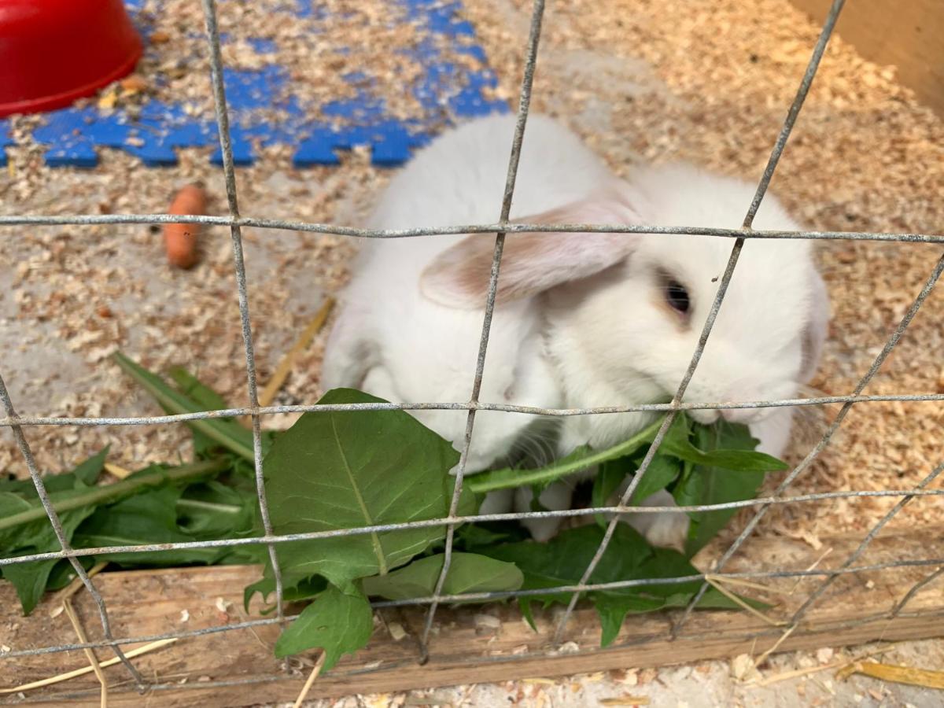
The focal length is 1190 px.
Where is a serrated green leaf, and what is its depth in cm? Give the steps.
Position in the image: (609, 569)
Edges: (482, 551), (735, 603)
Apparent span = sqrt((735 - 482)**2 + (603 - 551)**2) = 258 px
Physical span ~ 10.3 cm
Depth = focal length * physical span / apparent span = 1190 * 10.3 / 258 = 47.5 cm
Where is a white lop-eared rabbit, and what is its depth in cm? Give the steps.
Position in the image: (572, 304)
Edges: (349, 285), (825, 326)
Apparent span = sqrt((825 - 349)**2 + (326 - 285)**2) = 478 px
Physical span ~ 18.7 cm
Depth = focal length * physical span / apparent span = 1190 * 18.7 / 478 = 46.6 cm
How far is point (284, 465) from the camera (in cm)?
38.2
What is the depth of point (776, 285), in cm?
44.3
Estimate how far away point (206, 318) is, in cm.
64.2
